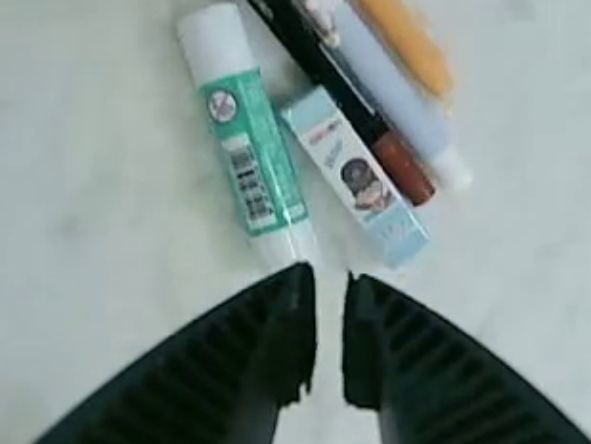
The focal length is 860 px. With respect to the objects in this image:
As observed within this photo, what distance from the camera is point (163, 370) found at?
10.9 centimetres

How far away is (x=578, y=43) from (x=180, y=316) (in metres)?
0.163

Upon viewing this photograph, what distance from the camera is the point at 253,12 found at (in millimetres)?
274

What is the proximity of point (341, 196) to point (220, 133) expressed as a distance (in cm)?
4.3

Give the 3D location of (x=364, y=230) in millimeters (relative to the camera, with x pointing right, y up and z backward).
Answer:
(22, -3, -276)

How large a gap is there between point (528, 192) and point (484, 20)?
6.1 centimetres

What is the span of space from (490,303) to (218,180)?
0.100m

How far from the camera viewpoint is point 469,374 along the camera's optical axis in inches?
4.26

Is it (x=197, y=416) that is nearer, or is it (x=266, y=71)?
(x=197, y=416)

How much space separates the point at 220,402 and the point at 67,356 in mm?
178

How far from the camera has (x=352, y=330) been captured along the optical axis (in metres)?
0.127

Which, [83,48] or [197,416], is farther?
[83,48]

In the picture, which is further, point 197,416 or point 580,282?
point 580,282

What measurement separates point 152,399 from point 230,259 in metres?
0.173

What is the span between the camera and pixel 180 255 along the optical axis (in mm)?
274

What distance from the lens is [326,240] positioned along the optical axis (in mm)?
281

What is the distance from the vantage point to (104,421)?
0.325 ft

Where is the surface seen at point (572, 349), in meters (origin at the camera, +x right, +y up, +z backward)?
(0.096, -0.044, -0.295)

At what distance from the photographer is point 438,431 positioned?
0.323ft

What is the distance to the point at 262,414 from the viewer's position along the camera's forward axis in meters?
0.114

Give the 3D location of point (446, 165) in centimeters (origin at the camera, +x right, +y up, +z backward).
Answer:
(5.1, 1.9, -28.6)
